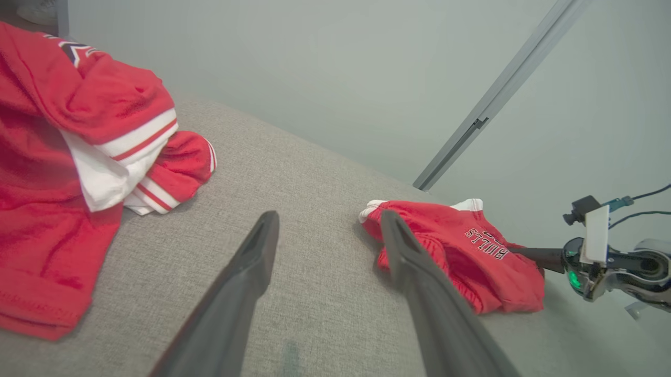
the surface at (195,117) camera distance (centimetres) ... 31.5
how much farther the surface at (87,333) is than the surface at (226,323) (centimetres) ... 6.3
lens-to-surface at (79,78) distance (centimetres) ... 15.5
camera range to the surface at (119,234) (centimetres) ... 16.7
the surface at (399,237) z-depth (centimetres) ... 8.8
